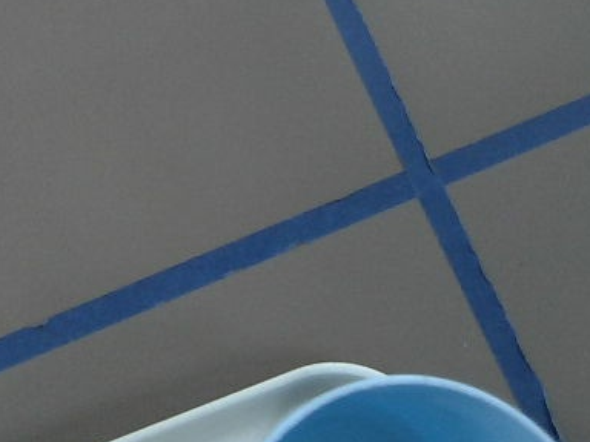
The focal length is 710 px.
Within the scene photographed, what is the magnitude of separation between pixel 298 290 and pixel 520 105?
100mm

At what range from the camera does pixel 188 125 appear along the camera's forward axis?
9.42 inches

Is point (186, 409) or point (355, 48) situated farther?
point (355, 48)

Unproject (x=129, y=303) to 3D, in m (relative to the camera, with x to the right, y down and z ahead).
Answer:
(-0.053, 0.026, 0.229)

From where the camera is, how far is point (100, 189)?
0.767 ft

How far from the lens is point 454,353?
23.3 cm

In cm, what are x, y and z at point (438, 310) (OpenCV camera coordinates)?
(4.6, 2.9, 23.5)

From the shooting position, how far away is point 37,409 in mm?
221

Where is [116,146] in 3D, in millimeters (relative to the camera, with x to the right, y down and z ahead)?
(-60, -25, 236)

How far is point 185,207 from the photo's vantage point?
0.235 m

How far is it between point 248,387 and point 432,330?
61mm

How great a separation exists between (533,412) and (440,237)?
61 mm

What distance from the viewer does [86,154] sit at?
0.772 feet

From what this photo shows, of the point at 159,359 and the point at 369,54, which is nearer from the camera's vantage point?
the point at 159,359

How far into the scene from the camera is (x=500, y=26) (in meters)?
0.253

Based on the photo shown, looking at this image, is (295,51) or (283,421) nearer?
(283,421)

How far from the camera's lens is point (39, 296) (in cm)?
22.7

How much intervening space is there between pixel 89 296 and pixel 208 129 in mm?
67

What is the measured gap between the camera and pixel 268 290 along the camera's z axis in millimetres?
232

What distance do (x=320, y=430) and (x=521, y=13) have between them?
6.27 inches

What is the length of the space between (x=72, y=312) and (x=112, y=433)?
0.129 ft
